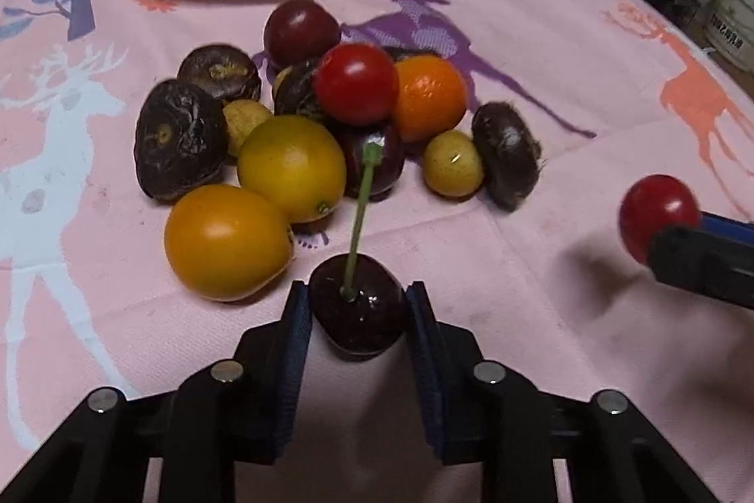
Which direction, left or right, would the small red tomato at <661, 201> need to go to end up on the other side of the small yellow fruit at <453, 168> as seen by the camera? left
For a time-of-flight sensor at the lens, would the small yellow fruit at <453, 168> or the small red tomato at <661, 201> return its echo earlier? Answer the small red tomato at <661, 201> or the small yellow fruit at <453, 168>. the small red tomato
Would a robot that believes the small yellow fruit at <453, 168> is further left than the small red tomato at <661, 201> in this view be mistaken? no
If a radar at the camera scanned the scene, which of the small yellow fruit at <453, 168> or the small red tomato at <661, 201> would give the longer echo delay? the small yellow fruit
